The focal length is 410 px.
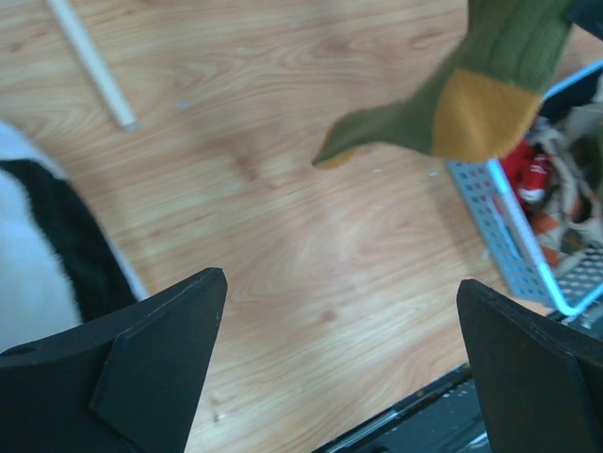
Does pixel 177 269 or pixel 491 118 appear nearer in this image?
pixel 491 118

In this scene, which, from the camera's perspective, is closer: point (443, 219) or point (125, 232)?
point (125, 232)

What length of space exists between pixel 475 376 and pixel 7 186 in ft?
0.701

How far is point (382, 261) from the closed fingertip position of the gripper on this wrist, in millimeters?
290

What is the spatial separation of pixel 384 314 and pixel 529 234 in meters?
0.166

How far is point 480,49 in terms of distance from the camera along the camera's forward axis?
0.523 ft

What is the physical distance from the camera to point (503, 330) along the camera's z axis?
0.101 meters

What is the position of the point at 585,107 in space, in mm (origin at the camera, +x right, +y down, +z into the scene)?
(314, -132, 419)

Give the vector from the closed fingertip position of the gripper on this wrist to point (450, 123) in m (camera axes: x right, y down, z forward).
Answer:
(0.052, -0.066, 0.026)

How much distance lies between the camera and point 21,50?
14.46 inches

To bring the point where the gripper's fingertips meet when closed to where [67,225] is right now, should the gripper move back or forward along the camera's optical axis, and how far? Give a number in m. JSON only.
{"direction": "forward", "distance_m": 0.095}

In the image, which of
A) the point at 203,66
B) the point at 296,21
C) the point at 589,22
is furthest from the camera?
the point at 296,21

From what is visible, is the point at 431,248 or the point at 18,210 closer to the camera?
the point at 18,210

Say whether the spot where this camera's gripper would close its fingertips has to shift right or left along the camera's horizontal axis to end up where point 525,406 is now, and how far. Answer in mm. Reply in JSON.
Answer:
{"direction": "right", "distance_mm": 38}

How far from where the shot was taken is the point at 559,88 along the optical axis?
408 millimetres

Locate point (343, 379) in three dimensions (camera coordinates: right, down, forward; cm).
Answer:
(4.3, 15.5, 40.8)

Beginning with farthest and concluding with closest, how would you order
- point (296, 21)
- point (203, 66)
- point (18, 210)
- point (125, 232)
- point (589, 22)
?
point (296, 21) > point (203, 66) > point (125, 232) > point (18, 210) > point (589, 22)

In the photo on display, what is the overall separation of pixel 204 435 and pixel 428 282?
0.269 metres

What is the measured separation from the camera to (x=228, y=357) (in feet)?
1.263

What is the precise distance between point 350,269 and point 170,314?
1.064 ft

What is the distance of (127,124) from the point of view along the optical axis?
36.1cm

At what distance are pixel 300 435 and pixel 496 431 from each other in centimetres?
32.9

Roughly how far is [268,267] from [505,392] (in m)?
0.313

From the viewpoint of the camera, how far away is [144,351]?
9.4cm

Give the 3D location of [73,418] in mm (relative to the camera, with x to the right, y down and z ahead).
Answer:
(-38, 32, 71)

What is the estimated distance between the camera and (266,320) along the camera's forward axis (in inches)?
15.59

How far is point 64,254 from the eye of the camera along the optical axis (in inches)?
8.55
